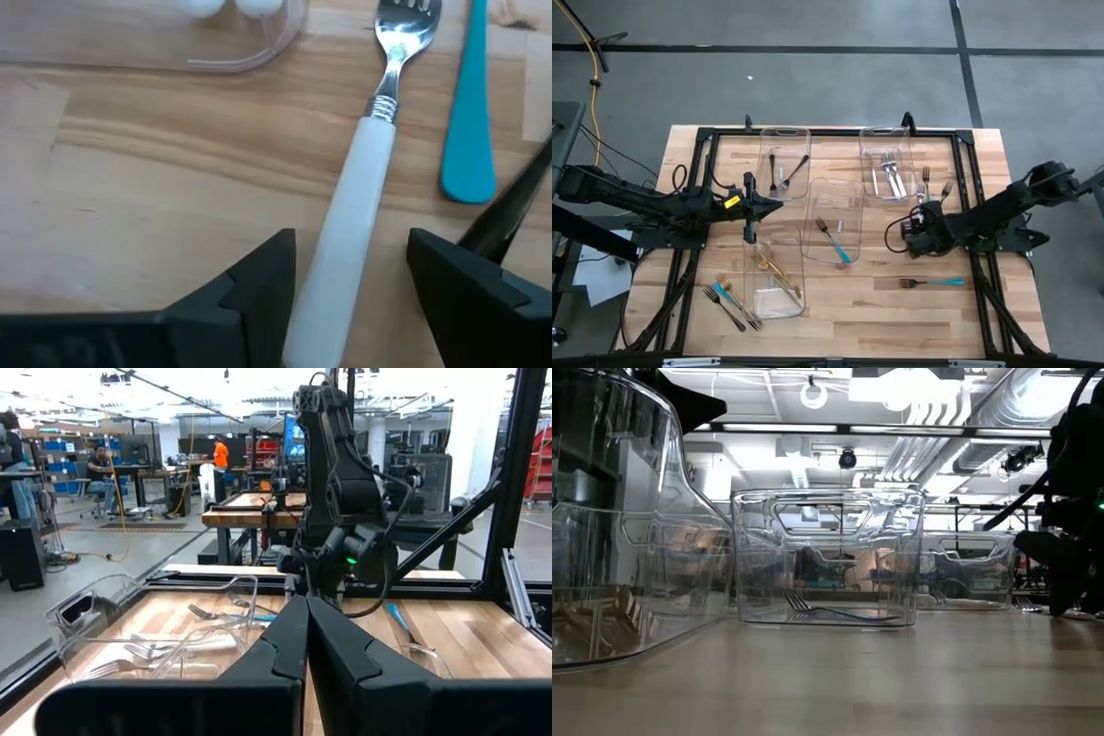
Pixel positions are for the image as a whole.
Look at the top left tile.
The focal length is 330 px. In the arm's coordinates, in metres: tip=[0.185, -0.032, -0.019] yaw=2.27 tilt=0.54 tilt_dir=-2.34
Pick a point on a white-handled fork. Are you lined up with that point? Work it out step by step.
White-handled fork: pixel (353, 209)
Spot straight below the gripper: (358, 239)
Gap right in the image ~ -0.001 m
Gap up in the image ~ 0.010 m
Image right, in the arm's axes = (cos(yaw), sin(yaw)) = (cos(2.27), sin(2.27)) = (-0.644, 0.765)
Image up, in the arm's axes = (-sin(yaw), cos(yaw)) = (-0.765, -0.644)
Move = gap right * image right + gap up * image up = -0.001 * (-0.644, 0.765) + 0.010 * (-0.765, -0.644) = (-0.007, -0.007) m
Goal = tip + move = (0.185, -0.032) + (-0.007, -0.007) = (0.178, -0.039) m
Length of the move = sqrt((-0.007)**2 + (-0.007)**2) = 0.010 m
Lined up (within 0.02 m)? 0.010 < 0.02, so yes
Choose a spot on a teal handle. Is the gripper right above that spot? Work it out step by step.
Teal handle: pixel (468, 113)
Spot straight below the gripper: (358, 239)
Gap right in the image ~ 0.041 m
Gap up in the image ~ 0.045 m
Image right, in the arm's axes = (cos(yaw), sin(yaw)) = (cos(2.27), sin(2.27)) = (-0.644, 0.765)
Image up, in the arm's axes = (-sin(yaw), cos(yaw)) = (-0.765, -0.644)
Move = gap right * image right + gap up * image up = 0.041 * (-0.644, 0.765) + 0.045 * (-0.765, -0.644) = (-0.061, 0.002) m
Goal = tip + move = (0.185, -0.032) + (-0.061, 0.002) = (0.124, -0.030) m
Length of the move = sqrt((-0.061)**2 + 0.002**2) = 0.061 m
Lined up (within 0.02 m)? 0.061 >= 0.02, so no
